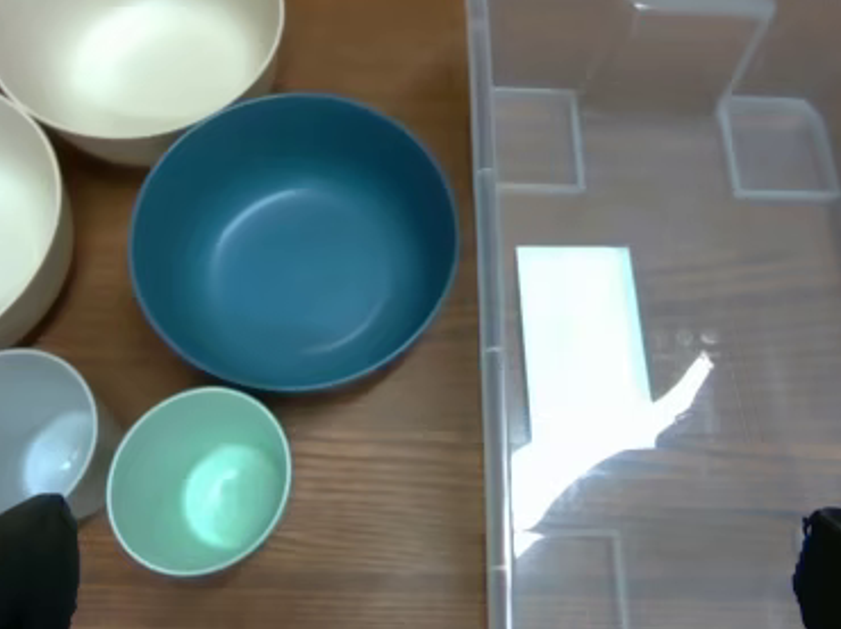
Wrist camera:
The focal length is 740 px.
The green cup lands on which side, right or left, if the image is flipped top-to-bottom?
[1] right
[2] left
2
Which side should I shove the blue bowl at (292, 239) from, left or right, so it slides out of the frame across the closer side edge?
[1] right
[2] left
1
